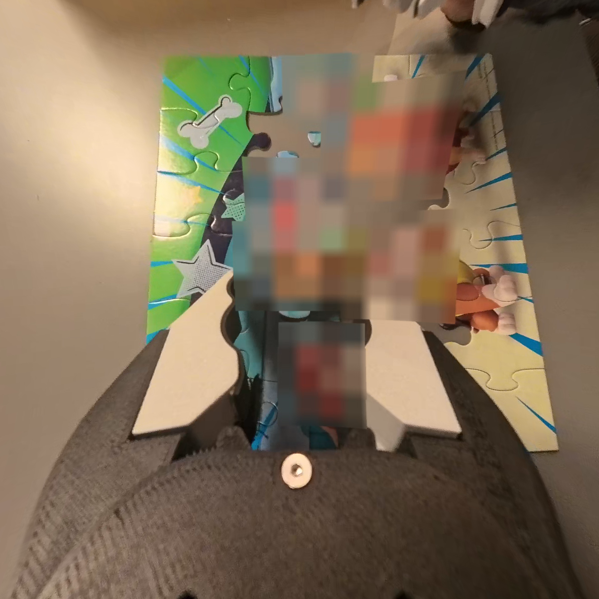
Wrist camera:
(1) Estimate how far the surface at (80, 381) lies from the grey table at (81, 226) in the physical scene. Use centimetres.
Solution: Best guess: 9.4 cm.
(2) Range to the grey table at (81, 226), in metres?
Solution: Roughly 0.157 m.
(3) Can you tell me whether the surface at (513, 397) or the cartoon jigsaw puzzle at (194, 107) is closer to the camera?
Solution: It looks like the surface at (513, 397) is nearer.
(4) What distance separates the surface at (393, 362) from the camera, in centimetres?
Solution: About 7.9 cm.
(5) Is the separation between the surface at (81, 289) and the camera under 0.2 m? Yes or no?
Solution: Yes
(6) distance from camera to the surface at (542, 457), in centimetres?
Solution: Maybe 14.1 cm.
